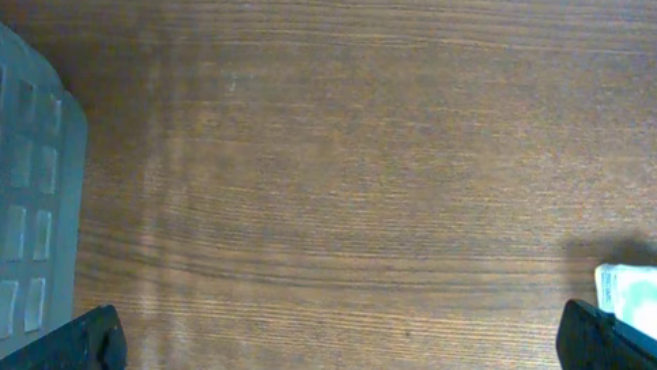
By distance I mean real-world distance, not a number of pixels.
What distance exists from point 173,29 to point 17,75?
0.375ft

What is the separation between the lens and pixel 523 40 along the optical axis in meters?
0.29

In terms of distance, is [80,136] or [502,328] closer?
[502,328]

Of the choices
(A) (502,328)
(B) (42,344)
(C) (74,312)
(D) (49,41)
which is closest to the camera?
(B) (42,344)

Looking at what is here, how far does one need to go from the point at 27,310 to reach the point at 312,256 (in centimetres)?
15.9

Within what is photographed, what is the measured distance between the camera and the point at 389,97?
0.30 m

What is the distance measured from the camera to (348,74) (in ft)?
0.99

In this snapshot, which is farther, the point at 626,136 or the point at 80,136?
the point at 80,136

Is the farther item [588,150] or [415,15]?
[415,15]

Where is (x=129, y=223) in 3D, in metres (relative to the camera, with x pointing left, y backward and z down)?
(0.132, -0.299, 0.026)

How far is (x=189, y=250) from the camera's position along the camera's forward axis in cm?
29.2

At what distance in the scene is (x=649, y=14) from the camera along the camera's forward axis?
0.29 m

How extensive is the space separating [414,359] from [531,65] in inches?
8.10

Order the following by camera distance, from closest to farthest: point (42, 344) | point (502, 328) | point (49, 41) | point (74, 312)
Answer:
point (42, 344), point (502, 328), point (74, 312), point (49, 41)

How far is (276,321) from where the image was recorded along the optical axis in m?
0.28

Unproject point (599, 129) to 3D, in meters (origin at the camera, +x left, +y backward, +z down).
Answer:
(-0.176, -0.278, -0.036)

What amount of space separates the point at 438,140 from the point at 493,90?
0.05m

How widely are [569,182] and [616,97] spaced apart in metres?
0.07

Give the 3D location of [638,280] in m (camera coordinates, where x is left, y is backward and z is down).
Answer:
(-0.171, -0.237, 0.053)

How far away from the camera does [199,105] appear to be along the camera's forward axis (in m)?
0.31

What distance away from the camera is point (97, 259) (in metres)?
0.30

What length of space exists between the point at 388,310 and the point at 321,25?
199 mm

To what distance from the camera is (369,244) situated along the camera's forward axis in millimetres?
281
